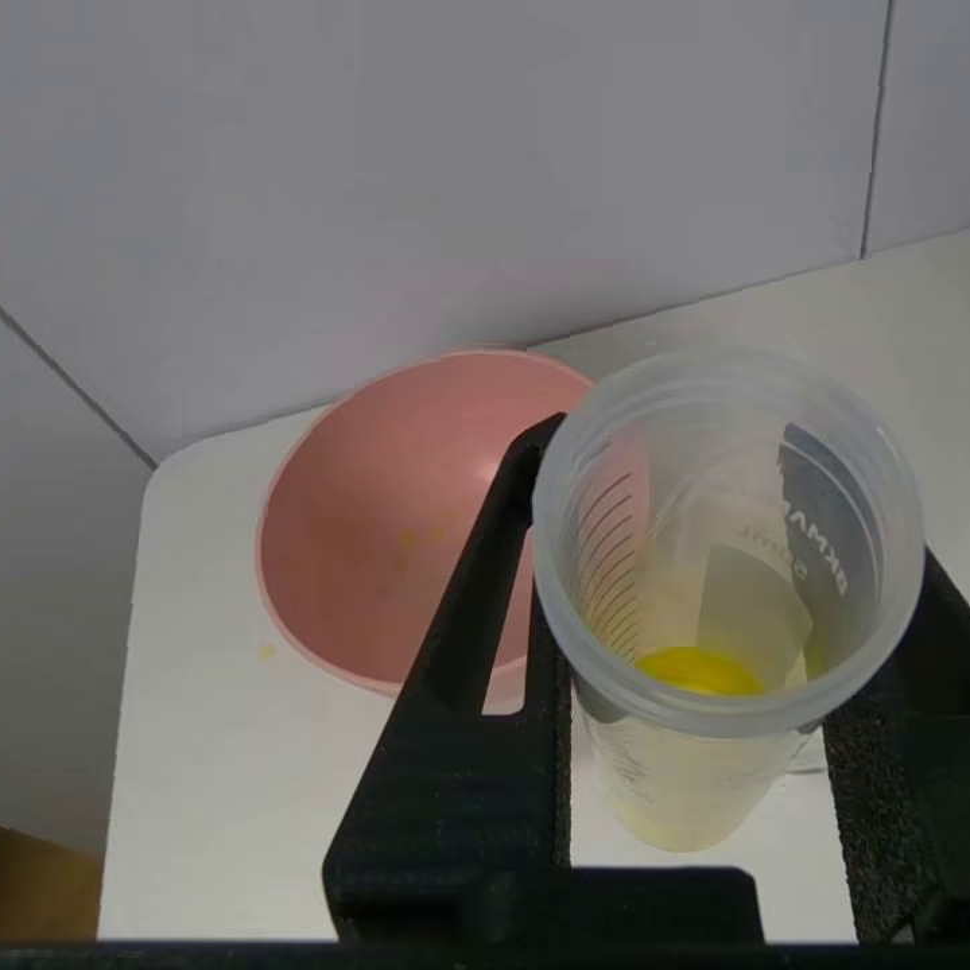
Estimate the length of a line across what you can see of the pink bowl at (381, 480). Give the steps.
True size ≈ 14.2 cm
Edge pixels: (296, 647), (482, 351)
Apparent size = √((482 - 296)² + (647 - 351)²) = 350 px
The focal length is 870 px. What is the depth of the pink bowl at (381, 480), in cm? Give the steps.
Distance from the camera = focal length · true size / apparent size = 870 · 14.2 / 350 = 35.3 cm
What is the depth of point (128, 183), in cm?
33.9
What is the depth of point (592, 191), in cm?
40.0
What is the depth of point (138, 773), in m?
0.381
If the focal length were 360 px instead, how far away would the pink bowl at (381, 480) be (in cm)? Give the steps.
Distance from the camera = focal length · true size / apparent size = 360 · 14.2 / 350 = 14.6 cm
